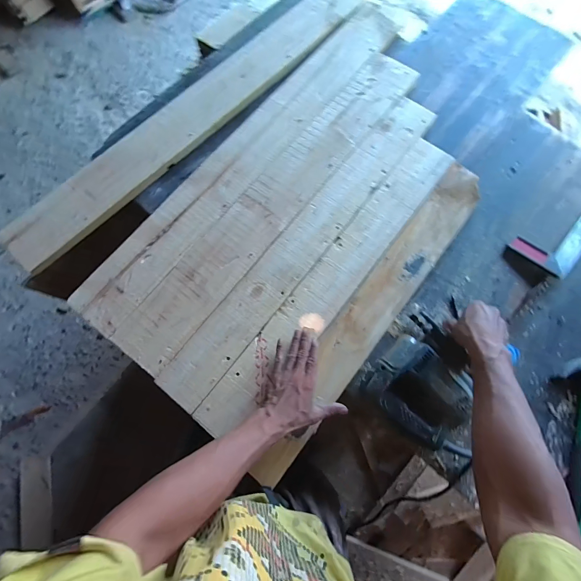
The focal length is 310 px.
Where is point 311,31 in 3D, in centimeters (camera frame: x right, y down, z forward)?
(5.6, -70.3, 85.1)

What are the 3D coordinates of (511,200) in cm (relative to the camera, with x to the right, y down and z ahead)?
(53.3, -21.7, 75.8)

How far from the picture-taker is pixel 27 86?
5.857 ft

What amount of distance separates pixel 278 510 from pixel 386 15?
4.008 ft

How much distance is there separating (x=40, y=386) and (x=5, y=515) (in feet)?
1.594

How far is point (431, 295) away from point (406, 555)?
1.064m

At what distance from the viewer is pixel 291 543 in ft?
1.438

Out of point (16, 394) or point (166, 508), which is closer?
point (166, 508)

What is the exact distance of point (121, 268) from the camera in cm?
66.9

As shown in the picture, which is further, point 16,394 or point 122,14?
point 122,14

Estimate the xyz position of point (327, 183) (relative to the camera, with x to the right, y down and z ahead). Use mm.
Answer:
(86, -249, 732)

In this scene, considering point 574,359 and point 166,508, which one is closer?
point 166,508

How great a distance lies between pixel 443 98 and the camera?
823mm

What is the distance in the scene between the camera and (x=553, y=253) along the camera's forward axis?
0.690 meters

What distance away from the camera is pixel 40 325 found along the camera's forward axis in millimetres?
1435

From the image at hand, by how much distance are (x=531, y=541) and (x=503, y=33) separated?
3.884 ft

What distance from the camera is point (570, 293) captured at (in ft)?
2.216

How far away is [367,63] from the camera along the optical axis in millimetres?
824

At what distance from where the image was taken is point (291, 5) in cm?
89.9

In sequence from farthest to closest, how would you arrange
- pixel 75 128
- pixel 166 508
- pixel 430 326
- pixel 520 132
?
pixel 75 128, pixel 520 132, pixel 430 326, pixel 166 508

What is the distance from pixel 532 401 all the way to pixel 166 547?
0.690m

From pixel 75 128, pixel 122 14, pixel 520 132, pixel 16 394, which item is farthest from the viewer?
pixel 122 14

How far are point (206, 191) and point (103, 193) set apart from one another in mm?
239
